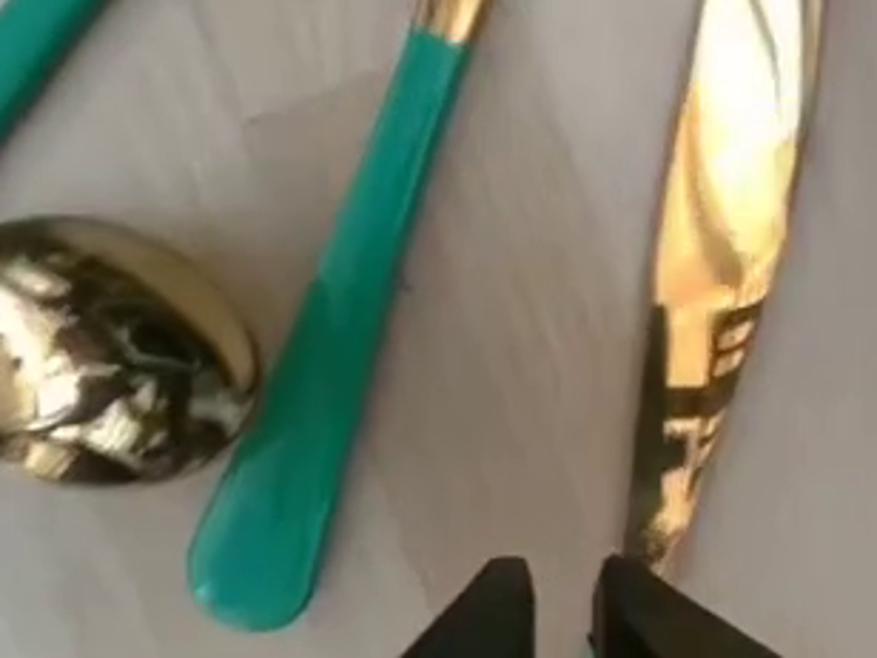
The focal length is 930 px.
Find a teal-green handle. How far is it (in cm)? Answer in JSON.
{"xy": [337, 343], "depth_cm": 15.1}
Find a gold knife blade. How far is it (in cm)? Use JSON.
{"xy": [716, 215], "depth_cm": 14.8}
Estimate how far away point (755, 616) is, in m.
0.163
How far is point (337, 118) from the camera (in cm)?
14.6
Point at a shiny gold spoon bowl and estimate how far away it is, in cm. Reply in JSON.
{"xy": [95, 343], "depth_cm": 13.4}
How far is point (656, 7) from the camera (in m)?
0.142
